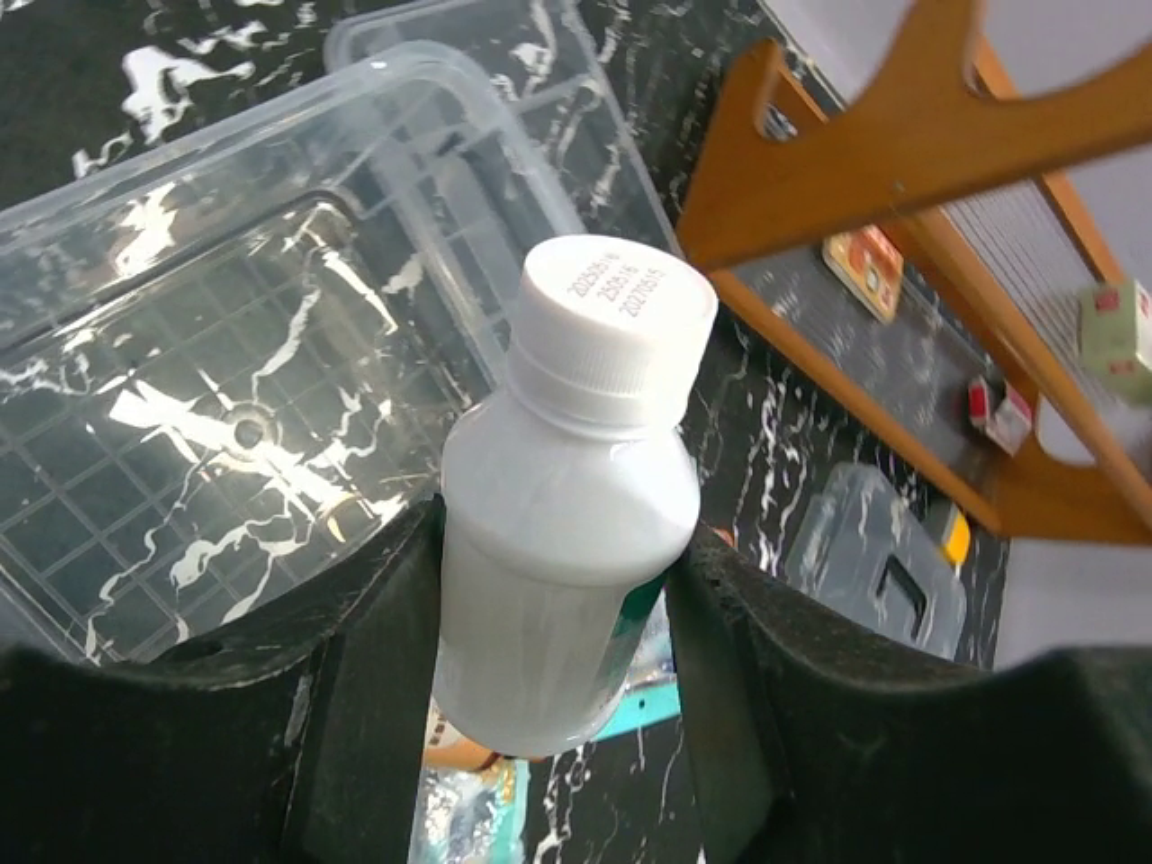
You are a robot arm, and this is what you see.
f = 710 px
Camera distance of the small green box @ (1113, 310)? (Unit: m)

0.450 metres

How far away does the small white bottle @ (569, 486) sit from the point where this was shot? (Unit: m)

0.104 metres

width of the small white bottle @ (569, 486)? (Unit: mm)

42 millimetres

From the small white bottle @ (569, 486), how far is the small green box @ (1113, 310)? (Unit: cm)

50.4 centimetres

